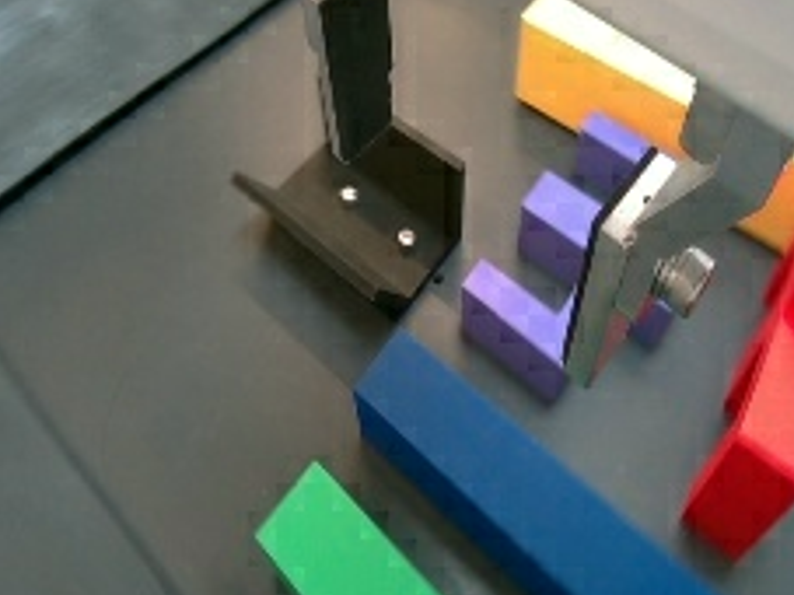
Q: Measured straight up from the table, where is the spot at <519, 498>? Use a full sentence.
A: Relative to the table, the height of the spot at <519, 498> is 1.5in.
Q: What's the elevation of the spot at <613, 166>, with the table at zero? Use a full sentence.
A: Measured up from the table, the spot at <613, 166> is at 0.8in.
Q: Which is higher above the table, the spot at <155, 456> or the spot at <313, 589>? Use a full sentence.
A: The one that's higher is the spot at <313, 589>.
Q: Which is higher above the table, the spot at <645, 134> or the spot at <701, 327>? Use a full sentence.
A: Of the spot at <645, 134> and the spot at <701, 327>, the spot at <645, 134> is higher.
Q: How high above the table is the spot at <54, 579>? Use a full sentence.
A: The spot at <54, 579> is 0.8in above the table.
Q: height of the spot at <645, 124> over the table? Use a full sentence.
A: Relative to the table, the height of the spot at <645, 124> is 1.2in.
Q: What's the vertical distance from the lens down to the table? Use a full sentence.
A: The lens's height over the table is 10.6in.
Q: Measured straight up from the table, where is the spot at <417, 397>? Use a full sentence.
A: Measured up from the table, the spot at <417, 397> is at 1.4in.
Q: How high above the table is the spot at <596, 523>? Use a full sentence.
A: Measured up from the table, the spot at <596, 523> is at 1.5in.
